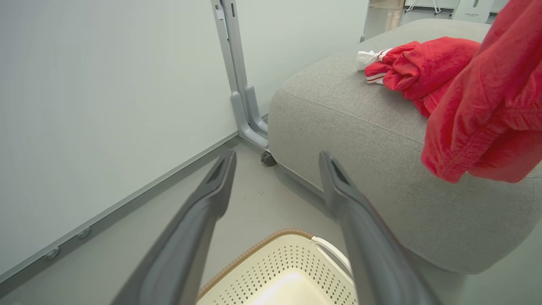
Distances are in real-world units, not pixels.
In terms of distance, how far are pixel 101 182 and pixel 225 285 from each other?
1.415 ft

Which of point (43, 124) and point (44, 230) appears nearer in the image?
point (43, 124)

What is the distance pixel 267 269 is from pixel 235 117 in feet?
1.692

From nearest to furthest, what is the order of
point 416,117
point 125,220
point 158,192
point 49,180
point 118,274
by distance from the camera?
point 416,117 → point 49,180 → point 118,274 → point 125,220 → point 158,192

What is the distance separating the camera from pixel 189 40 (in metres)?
0.553

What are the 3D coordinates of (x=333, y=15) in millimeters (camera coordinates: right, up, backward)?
(287, 605, -943)

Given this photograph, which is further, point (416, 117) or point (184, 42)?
point (184, 42)

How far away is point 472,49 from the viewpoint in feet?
0.912

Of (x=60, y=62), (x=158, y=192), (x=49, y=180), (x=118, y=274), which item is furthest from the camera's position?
(x=158, y=192)

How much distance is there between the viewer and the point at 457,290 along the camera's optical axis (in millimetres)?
407

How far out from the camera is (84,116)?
451 mm

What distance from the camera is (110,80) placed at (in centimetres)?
46.1

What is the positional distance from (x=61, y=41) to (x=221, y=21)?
1.246 ft

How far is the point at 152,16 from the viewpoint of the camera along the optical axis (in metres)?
0.470

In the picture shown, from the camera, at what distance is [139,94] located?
51.8cm

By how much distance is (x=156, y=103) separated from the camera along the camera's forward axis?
1.829 feet

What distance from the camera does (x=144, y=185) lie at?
62.7cm

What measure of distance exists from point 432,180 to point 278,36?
2.242ft

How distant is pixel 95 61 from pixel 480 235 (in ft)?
2.532

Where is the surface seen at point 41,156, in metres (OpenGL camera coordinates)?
(-0.497, -0.021, -0.420)

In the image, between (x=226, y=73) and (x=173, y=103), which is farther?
(x=226, y=73)

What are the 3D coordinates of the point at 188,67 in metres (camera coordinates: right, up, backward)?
(-0.233, 0.225, -0.580)

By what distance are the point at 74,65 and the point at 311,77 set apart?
1.670 ft
